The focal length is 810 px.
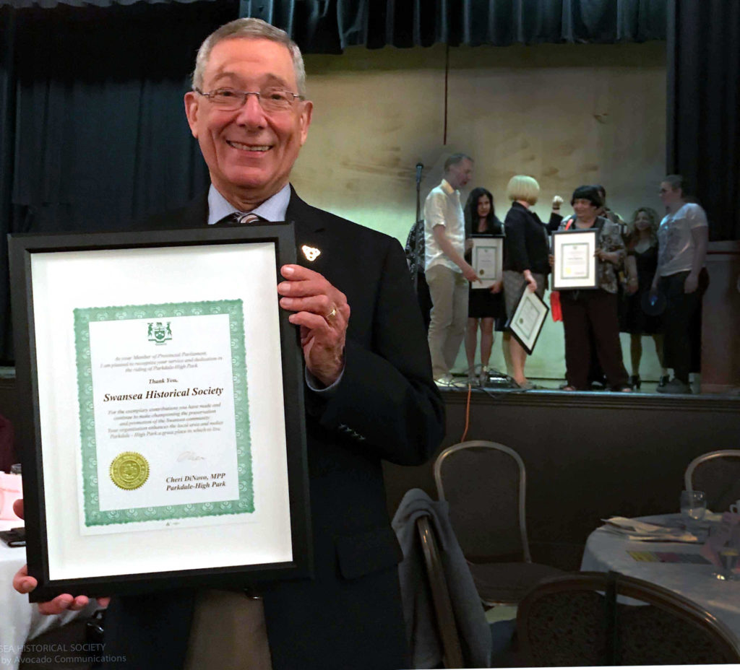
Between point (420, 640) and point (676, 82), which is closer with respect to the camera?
point (420, 640)

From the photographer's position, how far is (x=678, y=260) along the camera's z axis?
5.59m

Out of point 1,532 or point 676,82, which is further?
point 676,82

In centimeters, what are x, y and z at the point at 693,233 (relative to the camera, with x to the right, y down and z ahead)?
(220, -69, 549)

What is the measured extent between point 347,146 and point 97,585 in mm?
6879

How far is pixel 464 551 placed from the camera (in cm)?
339

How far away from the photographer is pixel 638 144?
6.99 m

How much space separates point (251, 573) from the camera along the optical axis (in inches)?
33.2

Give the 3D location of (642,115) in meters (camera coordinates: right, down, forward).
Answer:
(2.35, -1.90, 6.96)

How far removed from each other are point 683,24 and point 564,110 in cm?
148

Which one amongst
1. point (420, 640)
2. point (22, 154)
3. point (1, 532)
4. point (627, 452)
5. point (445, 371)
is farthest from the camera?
point (22, 154)

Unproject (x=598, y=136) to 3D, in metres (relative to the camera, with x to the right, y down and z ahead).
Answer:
(2.00, -1.74, 7.06)

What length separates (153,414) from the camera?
2.82 ft

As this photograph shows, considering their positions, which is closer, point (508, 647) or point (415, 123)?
point (508, 647)

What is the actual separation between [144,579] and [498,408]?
4.04 metres

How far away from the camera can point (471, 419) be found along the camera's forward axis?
4.77 metres

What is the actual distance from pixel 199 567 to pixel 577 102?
693 cm

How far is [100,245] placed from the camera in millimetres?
835

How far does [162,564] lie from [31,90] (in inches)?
274

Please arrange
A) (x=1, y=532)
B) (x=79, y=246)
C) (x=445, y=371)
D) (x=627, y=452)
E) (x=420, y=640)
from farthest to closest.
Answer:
(x=445, y=371)
(x=627, y=452)
(x=1, y=532)
(x=420, y=640)
(x=79, y=246)

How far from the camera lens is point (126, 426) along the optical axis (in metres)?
0.86

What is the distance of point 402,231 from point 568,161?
158 centimetres

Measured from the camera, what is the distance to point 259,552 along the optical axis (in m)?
0.85
